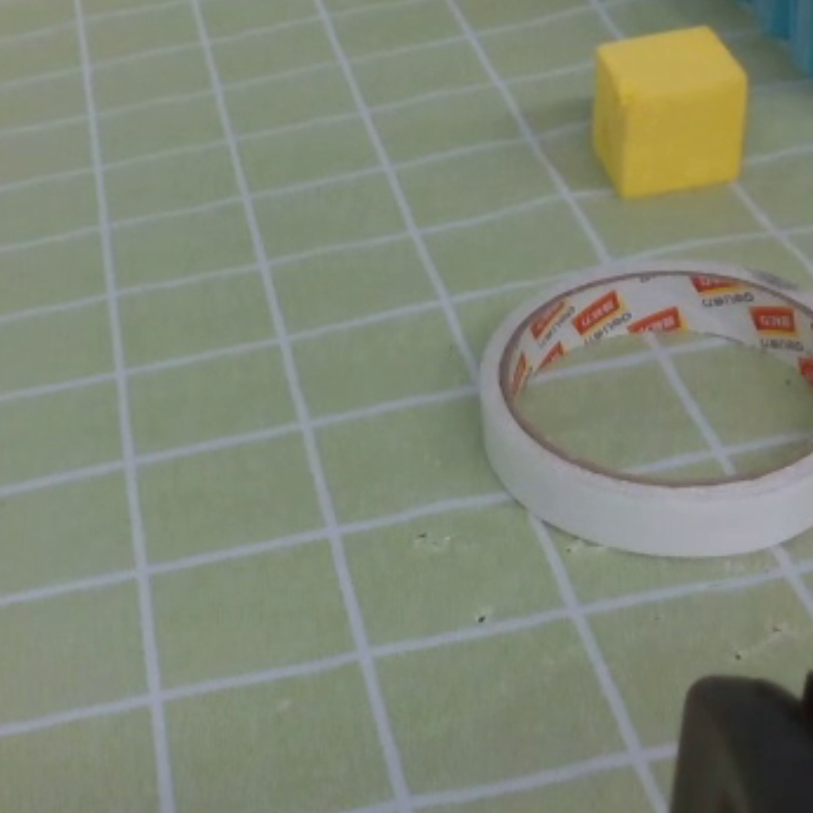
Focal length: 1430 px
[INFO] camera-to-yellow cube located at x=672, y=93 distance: 43 cm
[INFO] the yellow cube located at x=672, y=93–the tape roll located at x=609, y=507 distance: 16 cm
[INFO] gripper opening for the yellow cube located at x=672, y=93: 5 cm
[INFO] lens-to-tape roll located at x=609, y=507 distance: 34 cm
